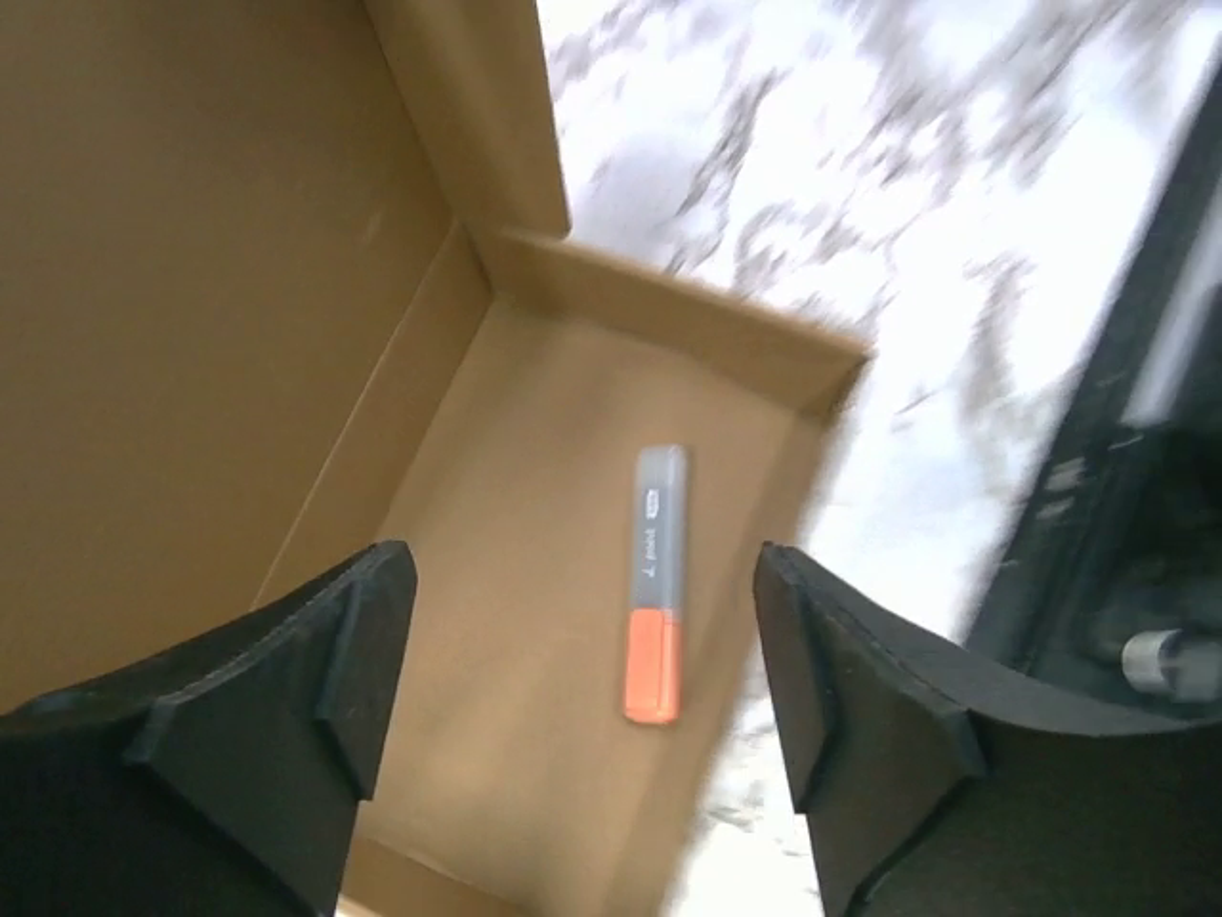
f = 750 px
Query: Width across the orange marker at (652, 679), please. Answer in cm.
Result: Roughly 2.2 centimeters.
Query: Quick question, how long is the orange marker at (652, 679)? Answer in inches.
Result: Probably 4.7 inches.
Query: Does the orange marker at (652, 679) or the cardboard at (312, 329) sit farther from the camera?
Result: The orange marker is more distant.
